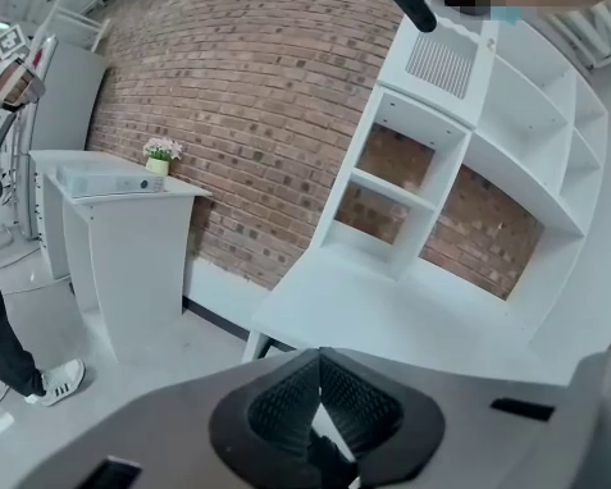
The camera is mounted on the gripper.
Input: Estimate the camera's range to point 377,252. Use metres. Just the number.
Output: 0.678
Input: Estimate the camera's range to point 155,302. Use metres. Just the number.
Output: 0.690
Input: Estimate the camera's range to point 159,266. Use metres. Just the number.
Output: 0.663
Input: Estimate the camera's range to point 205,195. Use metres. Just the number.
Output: 0.760
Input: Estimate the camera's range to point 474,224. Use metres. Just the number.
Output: 0.649
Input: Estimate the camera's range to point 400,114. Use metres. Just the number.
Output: 0.456
